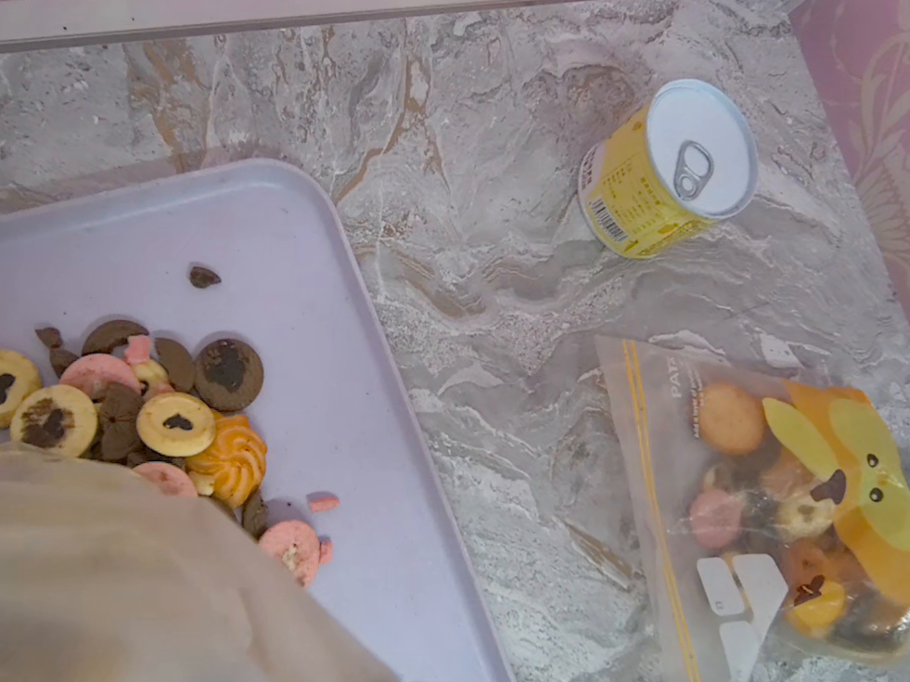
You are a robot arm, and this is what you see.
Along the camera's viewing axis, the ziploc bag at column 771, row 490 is 35.2 cm out.
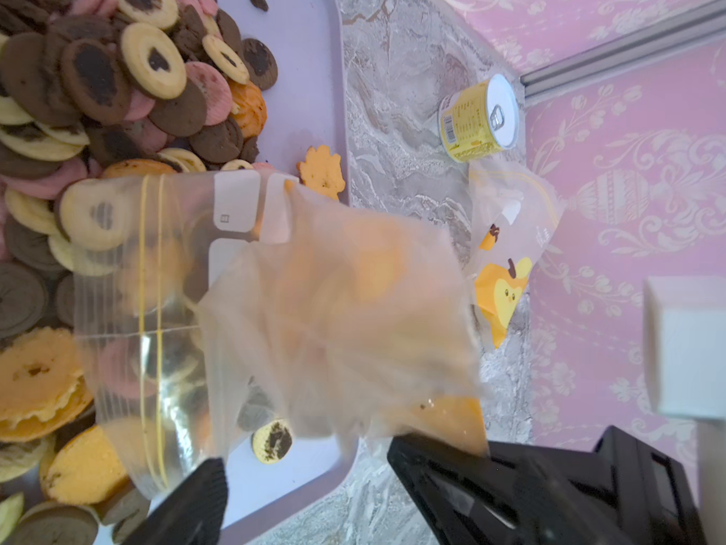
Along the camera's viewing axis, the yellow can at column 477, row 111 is 37.6 cm out.
